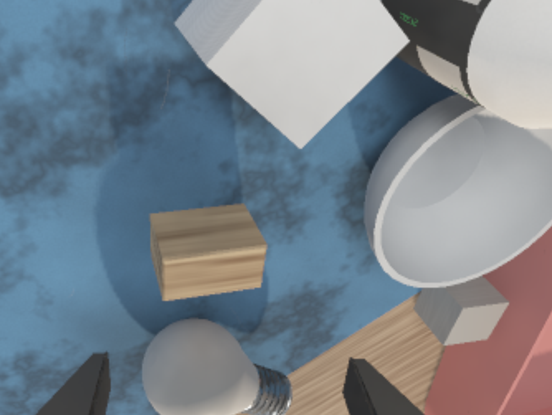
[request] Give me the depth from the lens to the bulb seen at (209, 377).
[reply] The distance between the lens and the bulb seen at (209, 377) is 21.5 cm.
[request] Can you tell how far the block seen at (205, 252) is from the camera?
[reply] The estimated depth of the block seen at (205, 252) from the camera is 19.2 cm.
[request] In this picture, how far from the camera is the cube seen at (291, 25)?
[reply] The cube seen at (291, 25) appears at a camera distance of 14.1 cm.
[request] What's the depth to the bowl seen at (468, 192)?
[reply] In this image, the depth of the bowl seen at (468, 192) is roughly 26.2 cm.
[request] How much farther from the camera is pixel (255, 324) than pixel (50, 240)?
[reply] Measured from the camera, pixel (255, 324) sits behind pixel (50, 240) by 7.6 cm.
